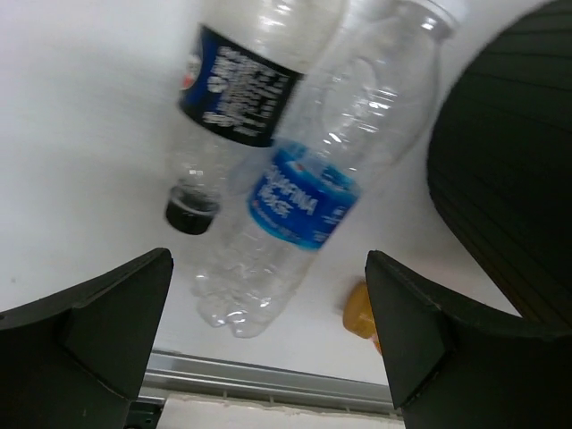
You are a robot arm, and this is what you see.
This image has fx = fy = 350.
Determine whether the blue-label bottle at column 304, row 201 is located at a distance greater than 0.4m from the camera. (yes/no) No
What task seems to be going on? A gripper seems to be reaching down to pick up items from a white surface.
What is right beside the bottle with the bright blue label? Another clear bottle, with a darker label
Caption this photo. Clear plastic bottles below an open gripper
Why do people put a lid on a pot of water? It traps heat, so the water boils sooner.
